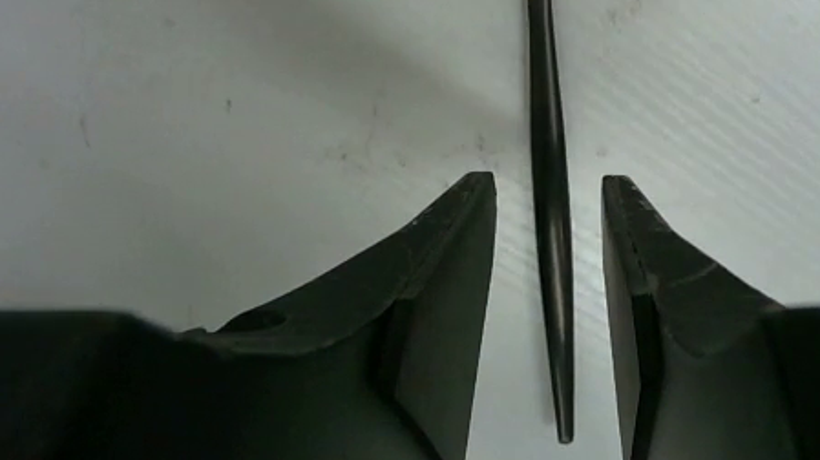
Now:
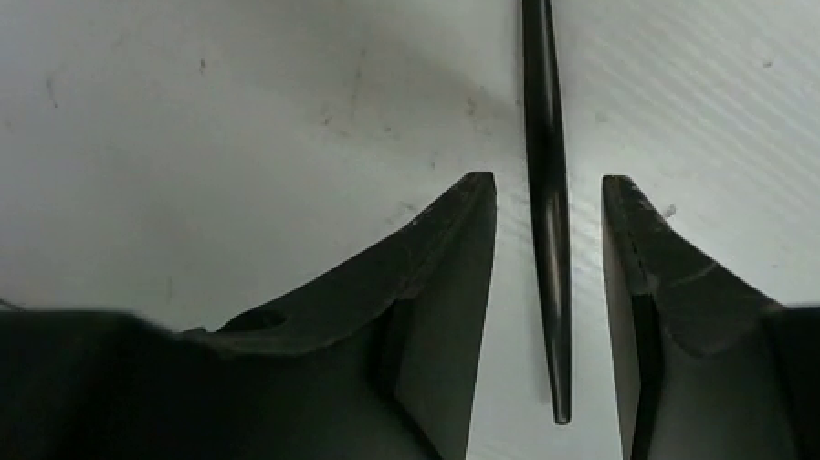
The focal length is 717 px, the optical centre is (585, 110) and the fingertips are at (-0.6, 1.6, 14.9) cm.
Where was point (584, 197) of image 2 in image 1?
[586, 226]
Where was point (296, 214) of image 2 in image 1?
[311, 243]
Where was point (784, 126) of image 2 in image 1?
[771, 158]
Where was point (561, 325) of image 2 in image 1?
[565, 351]
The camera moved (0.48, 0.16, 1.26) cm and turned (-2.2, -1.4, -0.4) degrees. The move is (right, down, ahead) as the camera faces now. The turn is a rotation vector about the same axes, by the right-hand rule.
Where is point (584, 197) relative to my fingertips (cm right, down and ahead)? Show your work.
In image 1: (586, 226)
Lens distortion: small
With the camera's turn undone = (586, 226) rotated by (2.2, 1.4, 0.4) degrees = (603, 198)
Disparity in x = 603 - 584 = 19 px
Pixels from centre = 603 - 585 = 18 px
Depth = (focal length * move right - pixels from centre * move ahead) / disparity = (717 * 0.48 - 18 * 1.26) / 19 = (344.16 - 22.68) / 19 = 321.48 / 19 = 16.9 cm
Right of the camera = (x - centre x) * depth / focal length = (584 - 585) * 16.9 / 717 = 0.0 cm
Down from the camera = (y - centre y) * depth / focal length = (197 - 110) * 16.9 / 717 = 2.1 cm
From the fingertips = (right, down, depth) - fingertips = (0.0, 2.1, 16.9) - (-0.6, 1.6, 14.9) = (0.6, 0.5, 2.0) cm
Would closing now pinch that exact spot? maybe
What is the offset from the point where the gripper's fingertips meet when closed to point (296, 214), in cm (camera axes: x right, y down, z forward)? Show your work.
In image 1: (311, 243)
Lens distortion: small
With the camera's turn undone = (311, 243) rotated by (2.2, 1.4, 0.4) degrees = (332, 212)
Disparity in x = 332 - 296 = 36 px
Pixels from centre = 332 - 585 = -253 px
Depth = (focal length * move right - pixels from centre * move ahead) / disparity = (717 * 0.48 - (-253) * 1.26) / 36 = (344.16 - (-318.78)) / 36 = 662.94 / 36 = 18.4 cm
Right of the camera = (x - centre x) * depth / focal length = (296 - 585) * 18.4 / 717 = -7.4 cm
Down from the camera = (y - centre y) * depth / focal length = (214 - 110) * 18.4 / 717 = 2.7 cm
From the fingertips = (right, down, depth) - fingertips = (-7.4, 2.7, 18.4) - (-0.6, 1.6, 14.9) = (-6.8, 1.1, 3.5) cm
Would closing now pinch that exact spot? no
